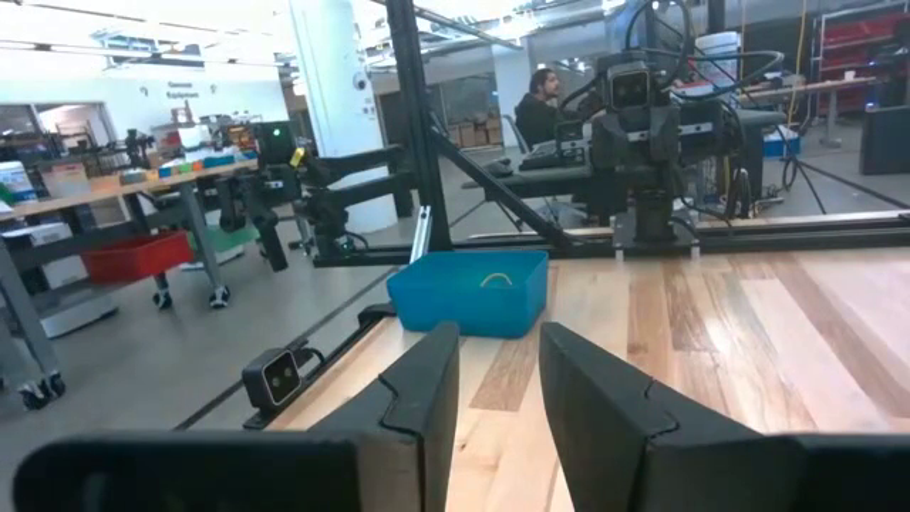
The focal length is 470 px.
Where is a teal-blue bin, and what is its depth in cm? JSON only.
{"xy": [475, 289], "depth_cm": 51.9}
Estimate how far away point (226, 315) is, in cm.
316.0
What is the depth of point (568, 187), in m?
1.217
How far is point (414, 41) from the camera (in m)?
0.740
